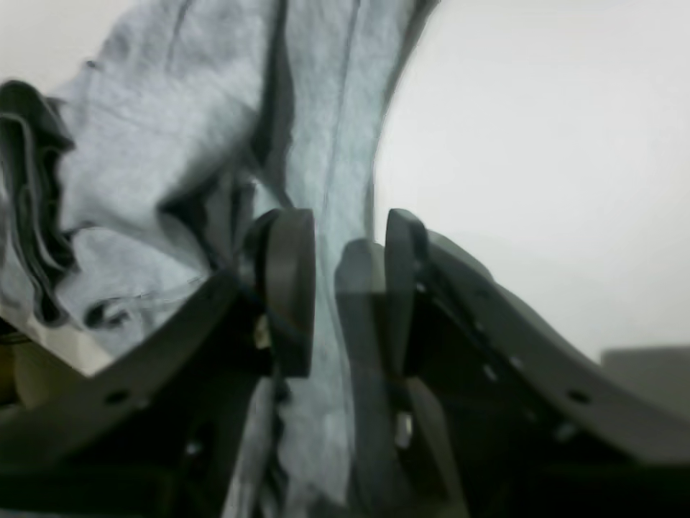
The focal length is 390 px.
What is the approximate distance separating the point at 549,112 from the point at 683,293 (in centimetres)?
5.8

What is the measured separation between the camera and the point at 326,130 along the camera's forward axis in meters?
0.13

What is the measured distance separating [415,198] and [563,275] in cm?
5.2

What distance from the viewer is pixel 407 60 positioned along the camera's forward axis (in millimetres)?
130

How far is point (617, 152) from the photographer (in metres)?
0.10

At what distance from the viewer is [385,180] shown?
13.2 centimetres

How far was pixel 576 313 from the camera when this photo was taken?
0.10 metres

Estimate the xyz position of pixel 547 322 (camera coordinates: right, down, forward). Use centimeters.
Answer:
(5.7, 1.8, 10.7)

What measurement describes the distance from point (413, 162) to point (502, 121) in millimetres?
30

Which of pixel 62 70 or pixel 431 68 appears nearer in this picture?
pixel 431 68

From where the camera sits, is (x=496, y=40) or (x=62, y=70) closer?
(x=496, y=40)

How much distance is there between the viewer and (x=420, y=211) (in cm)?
13.2

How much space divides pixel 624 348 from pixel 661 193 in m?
0.04

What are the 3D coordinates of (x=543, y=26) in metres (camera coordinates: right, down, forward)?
(0.056, -0.066, 0.107)

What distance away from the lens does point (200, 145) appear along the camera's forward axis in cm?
14.3

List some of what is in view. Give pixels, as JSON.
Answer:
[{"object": "grey T-shirt", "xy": [148, 143]}]

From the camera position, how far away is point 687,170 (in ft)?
0.29
